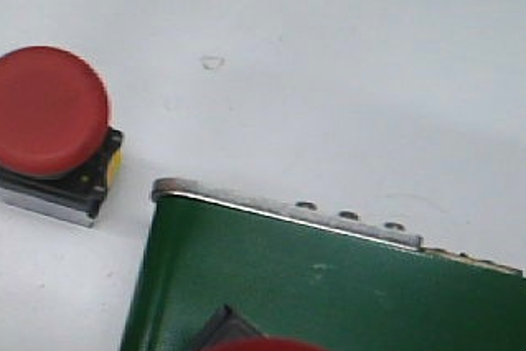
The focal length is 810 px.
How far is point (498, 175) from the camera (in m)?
0.328
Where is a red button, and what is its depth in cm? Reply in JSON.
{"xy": [42, 102], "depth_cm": 22.9}
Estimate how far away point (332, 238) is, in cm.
23.8
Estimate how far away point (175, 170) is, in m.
0.308
